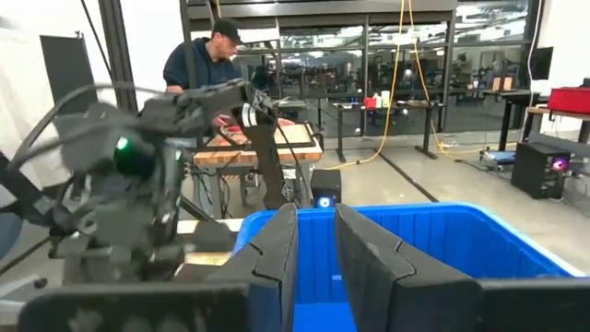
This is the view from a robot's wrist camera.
Input: Can you tell if the person at 207,65 is more than 300 cm away from the camera? (yes/no)
Output: No.
Input: Tell me how far it is between the person at 207,65 and the surface at 586,173.
Output: About 356 cm.
Input: Is the distance from the camera to the surface at 152,117 smaller than the distance from the camera to the surface at 395,122? (yes/no)
Output: Yes.
Input: Please report the distance between the lens and the surface at 284,183.
Output: About 74 cm.
Input: i need the depth for the surface at 157,183
Output: About 34 cm.
Input: Estimate the true distance between the surface at 395,122 and the surface at 328,76.
Output: About 134 cm.
Input: Give me the direct distance from the surface at 284,183 to the surface at 29,277.
Output: About 233 cm.
